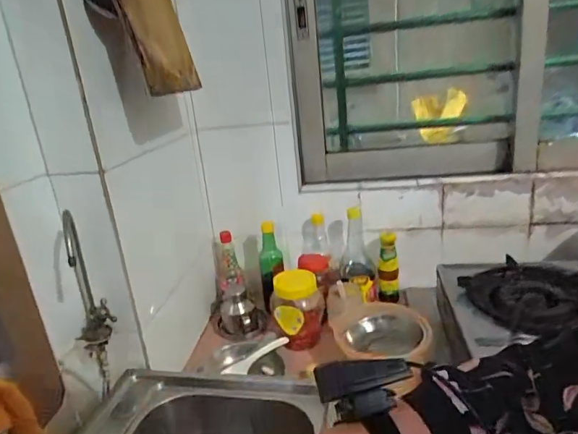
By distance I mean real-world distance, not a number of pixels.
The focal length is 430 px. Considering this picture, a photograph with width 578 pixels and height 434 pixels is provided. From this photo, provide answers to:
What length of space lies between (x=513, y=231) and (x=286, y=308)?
565mm

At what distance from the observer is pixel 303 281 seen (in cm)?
90.5

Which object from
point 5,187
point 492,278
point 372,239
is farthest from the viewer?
point 372,239

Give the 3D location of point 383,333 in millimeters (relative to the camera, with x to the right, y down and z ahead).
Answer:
(187, 233, 867)

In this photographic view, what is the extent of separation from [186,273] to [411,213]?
57.4cm

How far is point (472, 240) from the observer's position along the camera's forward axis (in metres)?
1.04

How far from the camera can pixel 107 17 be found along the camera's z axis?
623 millimetres

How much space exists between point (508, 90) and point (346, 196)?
1.594 ft

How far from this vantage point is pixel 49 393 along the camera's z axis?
0.55 m

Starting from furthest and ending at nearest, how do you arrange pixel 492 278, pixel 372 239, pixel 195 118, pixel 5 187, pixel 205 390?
pixel 372 239, pixel 195 118, pixel 492 278, pixel 205 390, pixel 5 187

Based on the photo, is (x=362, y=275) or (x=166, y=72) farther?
(x=362, y=275)

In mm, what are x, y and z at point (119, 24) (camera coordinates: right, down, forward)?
(-255, -290, 630)

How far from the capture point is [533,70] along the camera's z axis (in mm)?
933

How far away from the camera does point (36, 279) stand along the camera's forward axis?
0.70 meters

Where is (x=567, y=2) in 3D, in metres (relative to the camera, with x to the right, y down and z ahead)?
(0.567, -0.437, 0.883)

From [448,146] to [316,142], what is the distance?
33.4 centimetres

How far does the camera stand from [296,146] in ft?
3.63

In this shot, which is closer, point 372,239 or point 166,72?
point 166,72

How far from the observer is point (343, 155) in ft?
3.62

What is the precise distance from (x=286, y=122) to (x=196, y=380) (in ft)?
1.99

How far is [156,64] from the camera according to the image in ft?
2.24

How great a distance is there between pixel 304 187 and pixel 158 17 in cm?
51.6
